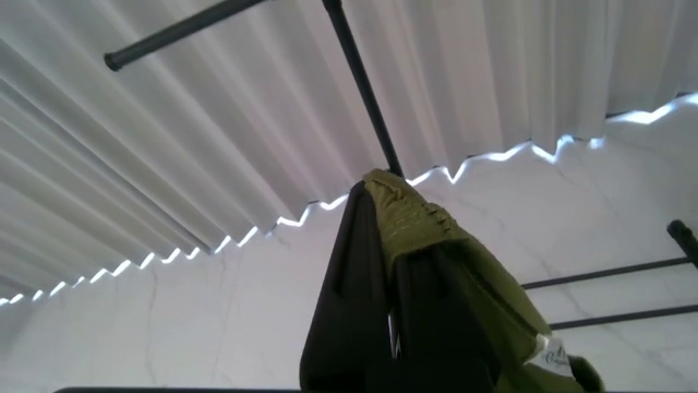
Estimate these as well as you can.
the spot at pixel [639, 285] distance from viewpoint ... 107 cm.
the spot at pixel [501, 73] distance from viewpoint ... 128 cm.
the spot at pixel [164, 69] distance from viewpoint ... 122 cm.
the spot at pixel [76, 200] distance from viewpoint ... 165 cm.
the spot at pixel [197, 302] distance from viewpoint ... 175 cm.
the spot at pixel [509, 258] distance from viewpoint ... 128 cm.
